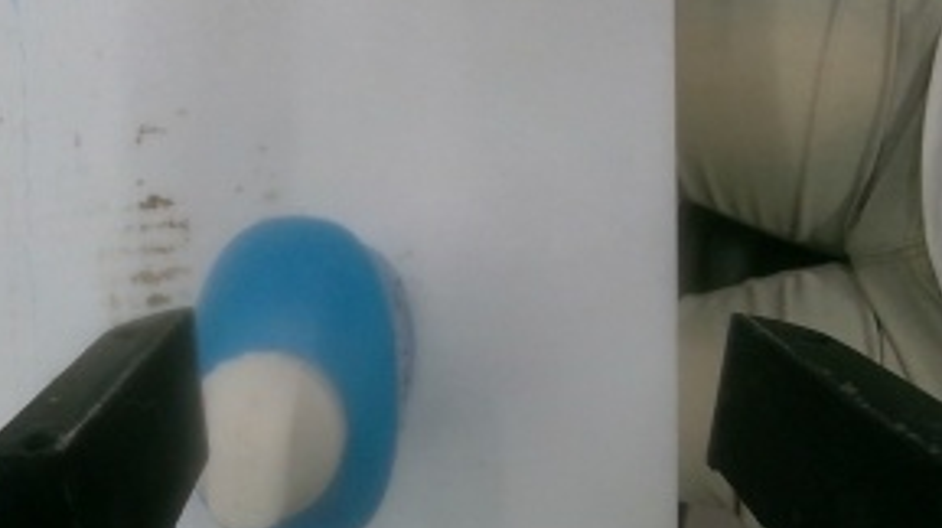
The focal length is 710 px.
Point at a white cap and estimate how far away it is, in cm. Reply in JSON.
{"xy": [259, 438], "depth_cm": 13.3}
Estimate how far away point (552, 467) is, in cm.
32.5
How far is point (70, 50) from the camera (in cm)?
32.8
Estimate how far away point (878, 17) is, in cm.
40.9
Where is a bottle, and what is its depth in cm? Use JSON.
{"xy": [327, 314], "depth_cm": 16.0}
